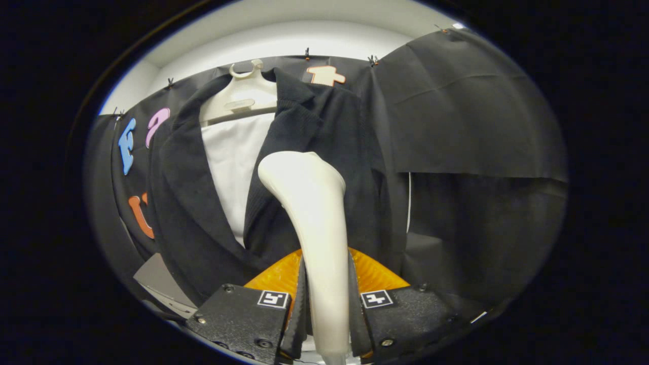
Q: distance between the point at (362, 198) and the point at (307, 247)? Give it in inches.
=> 4.5 inches.
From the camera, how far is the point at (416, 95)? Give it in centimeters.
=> 47.8 centimeters.
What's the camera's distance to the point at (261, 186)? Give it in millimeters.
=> 167 millimeters.
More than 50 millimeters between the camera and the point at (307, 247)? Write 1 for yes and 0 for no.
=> 1
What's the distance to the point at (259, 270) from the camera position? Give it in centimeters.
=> 16.1 centimeters.
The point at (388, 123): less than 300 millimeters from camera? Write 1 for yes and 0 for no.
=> 0
